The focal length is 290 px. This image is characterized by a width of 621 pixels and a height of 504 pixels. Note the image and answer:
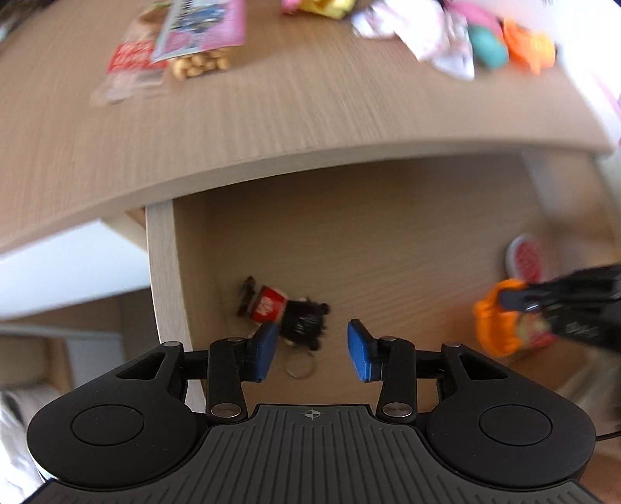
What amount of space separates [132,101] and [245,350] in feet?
0.44

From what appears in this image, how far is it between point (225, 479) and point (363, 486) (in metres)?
0.03

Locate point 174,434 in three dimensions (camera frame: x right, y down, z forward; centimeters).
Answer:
(-3.0, 3.8, 4.9)

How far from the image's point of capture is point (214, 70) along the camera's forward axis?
0.12 metres

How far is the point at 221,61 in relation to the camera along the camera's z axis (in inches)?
4.55

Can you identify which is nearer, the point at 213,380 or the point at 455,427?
the point at 455,427

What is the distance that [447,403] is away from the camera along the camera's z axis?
0.06 m

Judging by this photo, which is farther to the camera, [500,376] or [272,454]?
[500,376]

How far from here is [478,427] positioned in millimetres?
49

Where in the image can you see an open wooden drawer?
(159, 271)

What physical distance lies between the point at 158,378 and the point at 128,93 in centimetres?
14.1

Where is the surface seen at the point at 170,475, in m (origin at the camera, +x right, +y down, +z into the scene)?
(-0.027, 0.041, 0.038)

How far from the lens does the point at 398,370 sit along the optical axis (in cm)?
7.9

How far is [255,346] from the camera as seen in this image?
0.10 metres

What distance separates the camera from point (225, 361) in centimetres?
8.3

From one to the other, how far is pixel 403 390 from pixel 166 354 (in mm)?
73

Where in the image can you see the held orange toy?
(496, 325)

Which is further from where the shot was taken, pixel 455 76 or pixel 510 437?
pixel 455 76

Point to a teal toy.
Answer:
(484,46)

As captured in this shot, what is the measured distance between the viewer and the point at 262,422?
0.06 m

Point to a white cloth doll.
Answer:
(427, 35)
